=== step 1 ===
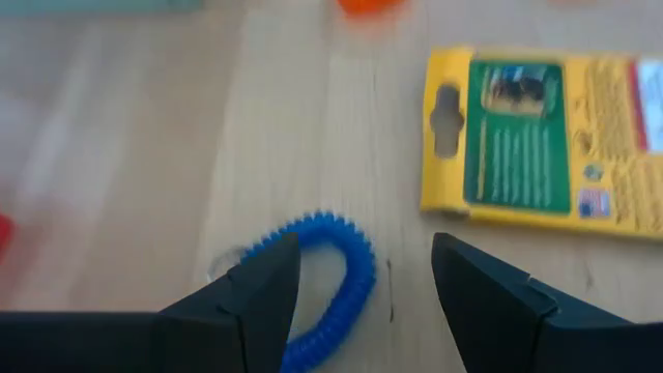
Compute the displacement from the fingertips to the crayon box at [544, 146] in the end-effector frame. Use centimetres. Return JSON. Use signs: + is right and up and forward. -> {"right_cm": 6.1, "up_cm": 3.1, "forward_cm": 1.5}
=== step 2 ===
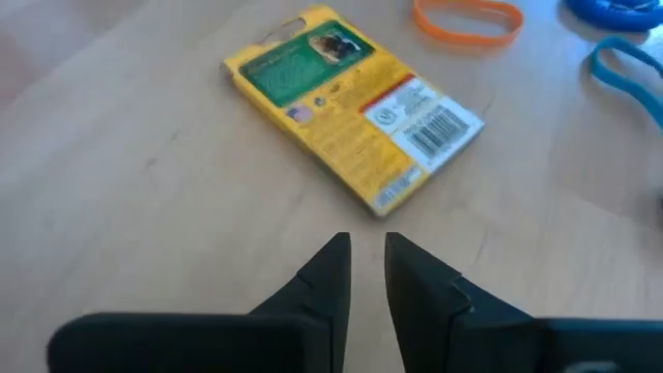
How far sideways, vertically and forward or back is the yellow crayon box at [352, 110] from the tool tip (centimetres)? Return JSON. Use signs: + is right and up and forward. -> {"right_cm": -0.2, "up_cm": 3.8, "forward_cm": 5.5}
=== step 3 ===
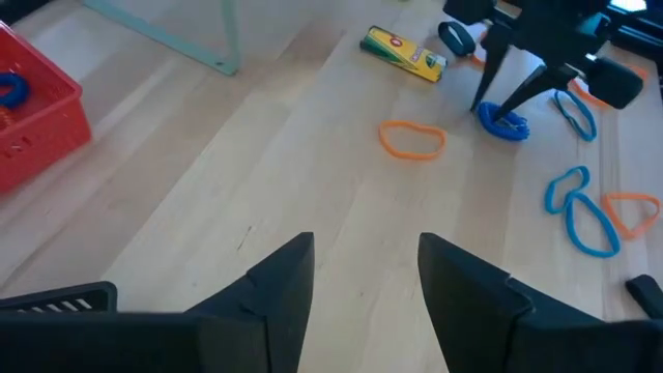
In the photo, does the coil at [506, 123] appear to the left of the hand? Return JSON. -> {"estimate": false}
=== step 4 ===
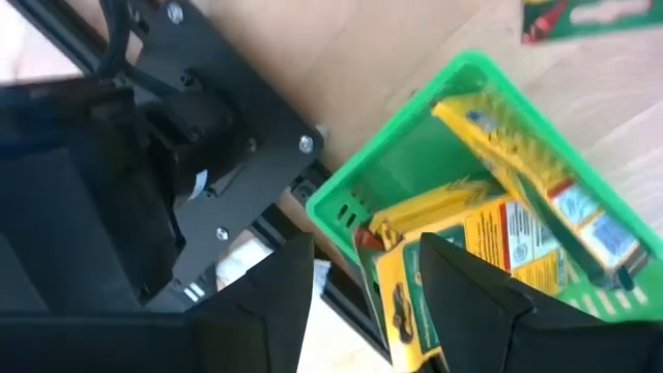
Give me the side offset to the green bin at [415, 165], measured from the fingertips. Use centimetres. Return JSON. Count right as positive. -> {"right_cm": 4.1}
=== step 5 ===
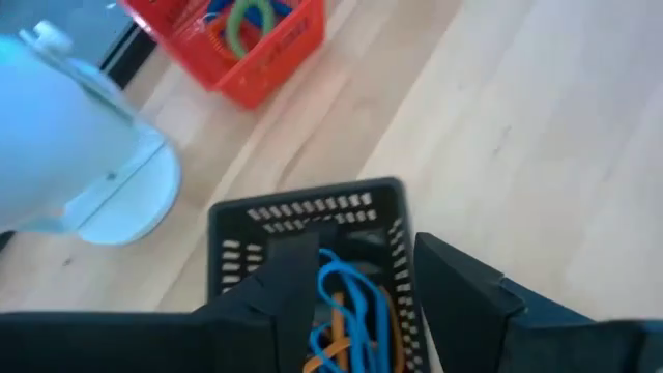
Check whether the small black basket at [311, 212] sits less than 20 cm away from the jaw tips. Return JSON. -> {"estimate": true}
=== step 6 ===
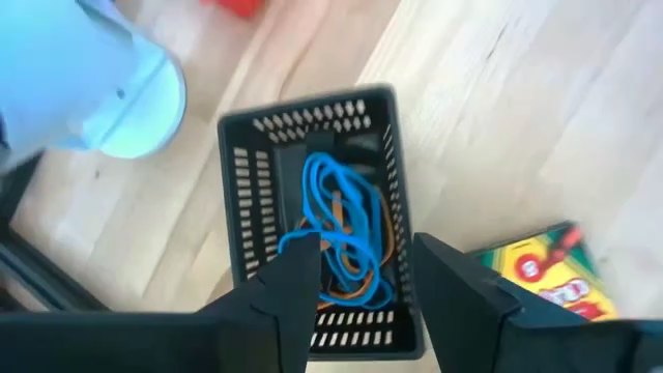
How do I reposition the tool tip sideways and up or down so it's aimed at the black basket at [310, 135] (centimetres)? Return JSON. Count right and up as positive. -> {"right_cm": -2.7, "up_cm": 1.3}
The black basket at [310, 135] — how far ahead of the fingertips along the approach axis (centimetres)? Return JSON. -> {"estimate_cm": 12.9}
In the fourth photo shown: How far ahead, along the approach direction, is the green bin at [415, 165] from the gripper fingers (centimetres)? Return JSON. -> {"estimate_cm": 10.8}
